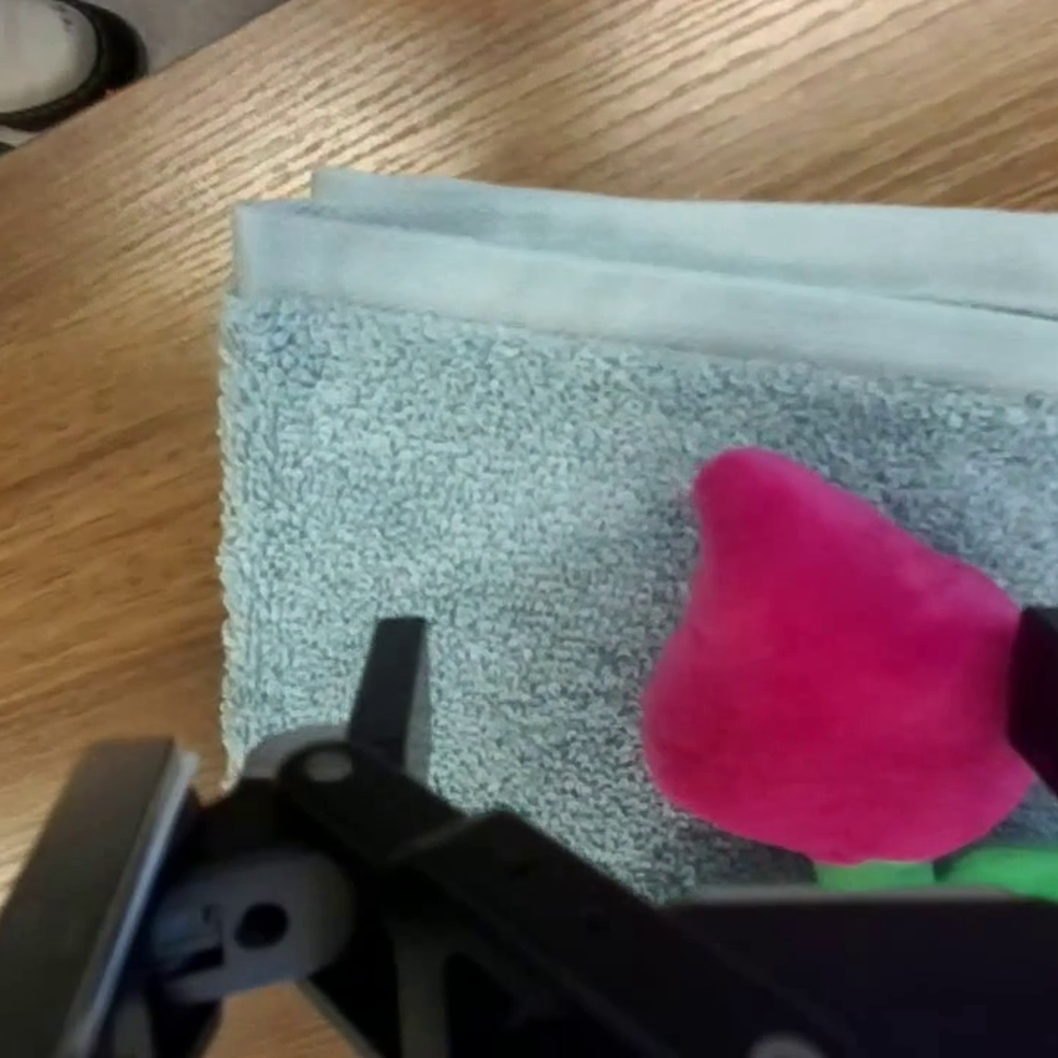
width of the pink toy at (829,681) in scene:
5.0 cm.
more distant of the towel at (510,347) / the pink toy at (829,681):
The towel.
